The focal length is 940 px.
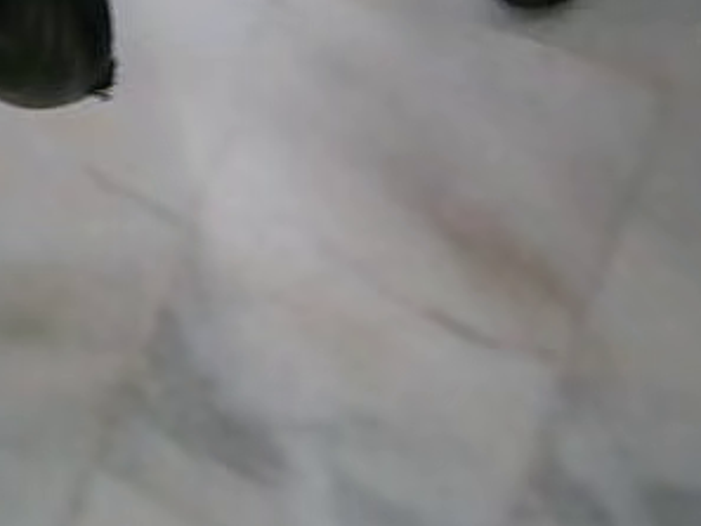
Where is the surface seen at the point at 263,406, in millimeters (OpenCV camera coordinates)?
(-56, 92, 623)

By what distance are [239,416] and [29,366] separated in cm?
14.4

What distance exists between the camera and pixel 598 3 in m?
0.563

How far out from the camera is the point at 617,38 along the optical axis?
0.566 metres

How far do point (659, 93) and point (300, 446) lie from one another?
32.2 cm

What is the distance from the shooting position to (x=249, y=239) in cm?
60.9

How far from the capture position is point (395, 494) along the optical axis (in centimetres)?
62.3

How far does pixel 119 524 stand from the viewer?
0.643 meters

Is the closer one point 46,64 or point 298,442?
point 46,64

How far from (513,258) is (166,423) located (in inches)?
9.90

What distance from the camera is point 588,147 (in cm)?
57.9

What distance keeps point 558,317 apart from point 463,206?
93 mm

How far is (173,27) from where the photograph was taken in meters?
0.587

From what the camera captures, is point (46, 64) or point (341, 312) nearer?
point (46, 64)

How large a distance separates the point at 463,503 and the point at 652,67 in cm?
30.4

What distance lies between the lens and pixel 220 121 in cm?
59.6

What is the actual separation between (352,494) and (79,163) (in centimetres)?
27.9

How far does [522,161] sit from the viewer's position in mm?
584

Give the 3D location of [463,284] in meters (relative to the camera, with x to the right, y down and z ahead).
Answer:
(0.073, 0.012, 0.600)

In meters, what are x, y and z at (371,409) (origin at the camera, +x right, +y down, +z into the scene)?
(0.014, 0.093, 0.617)
